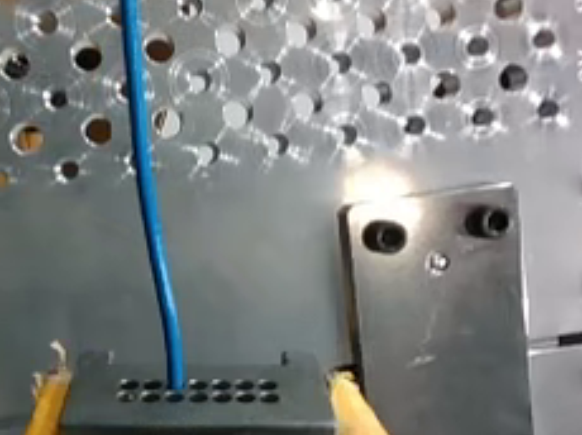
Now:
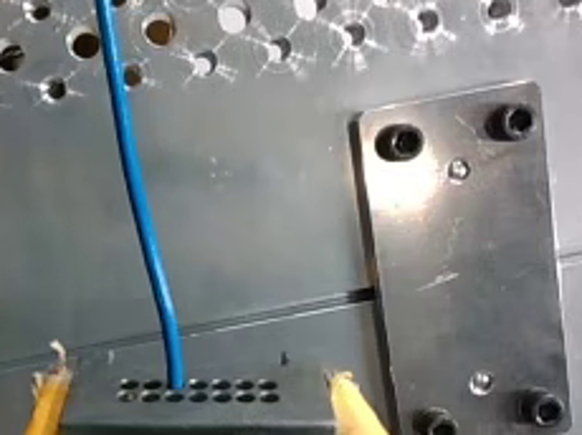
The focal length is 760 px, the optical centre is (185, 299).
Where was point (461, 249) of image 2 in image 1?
[439, 334]
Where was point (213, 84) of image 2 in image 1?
[215, 172]
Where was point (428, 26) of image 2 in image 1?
[416, 130]
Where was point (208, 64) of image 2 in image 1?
[211, 154]
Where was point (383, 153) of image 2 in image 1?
[369, 244]
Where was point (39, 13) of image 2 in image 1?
[57, 101]
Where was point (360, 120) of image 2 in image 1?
[349, 214]
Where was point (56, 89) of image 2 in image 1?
[70, 170]
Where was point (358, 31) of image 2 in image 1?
[349, 132]
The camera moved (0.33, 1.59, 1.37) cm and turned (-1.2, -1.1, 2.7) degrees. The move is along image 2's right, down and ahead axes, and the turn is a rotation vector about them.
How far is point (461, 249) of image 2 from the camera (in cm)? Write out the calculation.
Same point in image 1: (439, 334)
Lens distortion: small
Without the rotation = (439, 334) rotated by (1.2, 1.1, -2.7) degrees = (456, 306)
Shift in y = 306 - 249 = 57 px
Pixels from centre = 306 - 299 = 7 px
Depth = (focal length * move down - pixels from centre * move ahead) / shift = (760 * 1.59 - 7 * 1.37) / 57 = (1208.4 - 9.59) / 57 = 1198.81 / 57 = 21.0 cm
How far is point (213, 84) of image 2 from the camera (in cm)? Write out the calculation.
Same point in image 1: (215, 172)
Lens distortion: small
Without the rotation = (215, 172) rotated by (1.2, 1.1, -2.7) degrees = (223, 154)
Shift in y = 154 - 84 = 70 px
Pixels from centre = 154 - 299 = -145 px
Depth = (focal length * move down - pixels from centre * move ahead) / shift = (760 * 1.59 - (-145) * 1.37) / 70 = (1208.4 - (-198.65)) / 70 = 1407.05 / 70 = 20.1 cm
